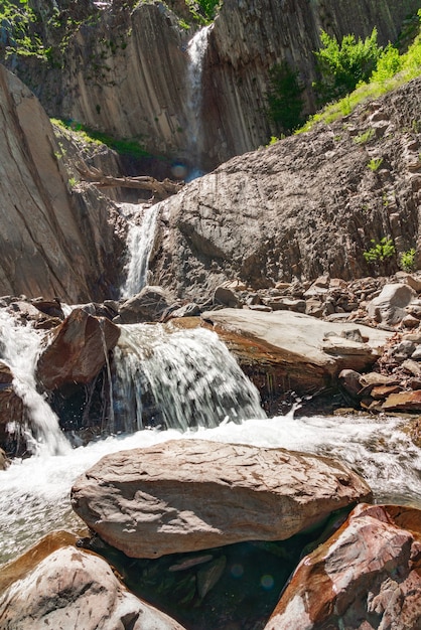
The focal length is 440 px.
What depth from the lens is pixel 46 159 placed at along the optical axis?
46.4ft

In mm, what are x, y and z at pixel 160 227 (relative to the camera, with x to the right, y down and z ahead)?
(-1753, -3063, 15359)

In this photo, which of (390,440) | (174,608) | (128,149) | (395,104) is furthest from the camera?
(128,149)

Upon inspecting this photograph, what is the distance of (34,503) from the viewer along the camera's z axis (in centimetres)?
425

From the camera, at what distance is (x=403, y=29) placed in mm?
19031

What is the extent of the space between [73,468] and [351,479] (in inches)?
132

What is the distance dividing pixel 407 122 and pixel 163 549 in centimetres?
1219

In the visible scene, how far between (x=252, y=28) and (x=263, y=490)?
24314 millimetres

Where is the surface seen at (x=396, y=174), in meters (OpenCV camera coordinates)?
(4.70, -3.55, 11.05)

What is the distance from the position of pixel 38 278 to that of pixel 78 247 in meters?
2.65

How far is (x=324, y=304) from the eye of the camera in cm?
973

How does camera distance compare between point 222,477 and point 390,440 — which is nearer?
point 222,477

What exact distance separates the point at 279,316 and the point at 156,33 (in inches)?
944

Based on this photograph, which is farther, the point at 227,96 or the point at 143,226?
the point at 227,96

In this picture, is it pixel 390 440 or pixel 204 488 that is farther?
pixel 390 440

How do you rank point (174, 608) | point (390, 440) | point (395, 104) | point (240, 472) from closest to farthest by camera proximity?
1. point (174, 608)
2. point (240, 472)
3. point (390, 440)
4. point (395, 104)

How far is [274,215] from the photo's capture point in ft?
43.0

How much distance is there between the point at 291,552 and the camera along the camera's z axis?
289 centimetres

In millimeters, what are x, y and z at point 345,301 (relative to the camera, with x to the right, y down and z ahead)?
(3082, -309, 9938)

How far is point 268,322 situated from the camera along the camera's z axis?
8469 mm

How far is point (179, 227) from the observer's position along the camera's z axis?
47.7ft

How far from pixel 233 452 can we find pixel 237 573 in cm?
83

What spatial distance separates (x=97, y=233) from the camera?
15031mm
